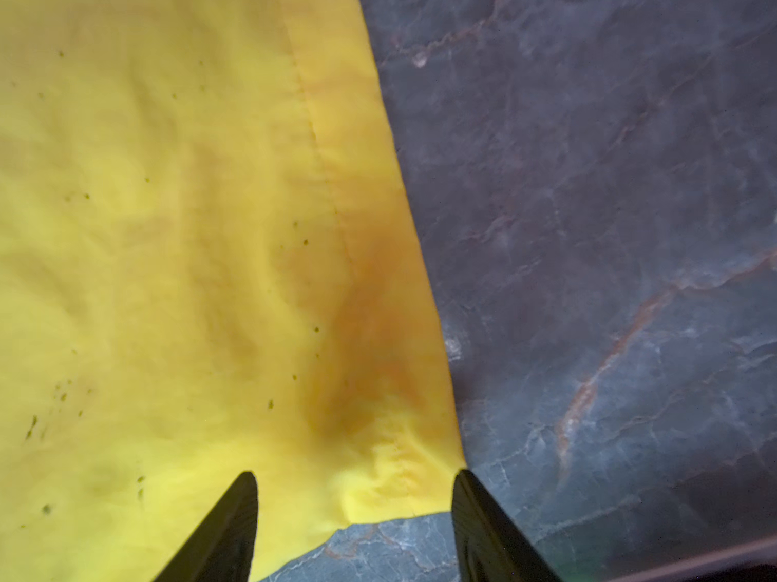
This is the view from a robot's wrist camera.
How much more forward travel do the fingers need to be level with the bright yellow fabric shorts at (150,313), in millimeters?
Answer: The bright yellow fabric shorts at (150,313) is 39 mm ahead.
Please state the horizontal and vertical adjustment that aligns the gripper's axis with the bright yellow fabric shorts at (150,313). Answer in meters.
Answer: To line the gripper up with the bright yellow fabric shorts at (150,313) in its own frame, it should move 0.066 m left and 0.030 m up.
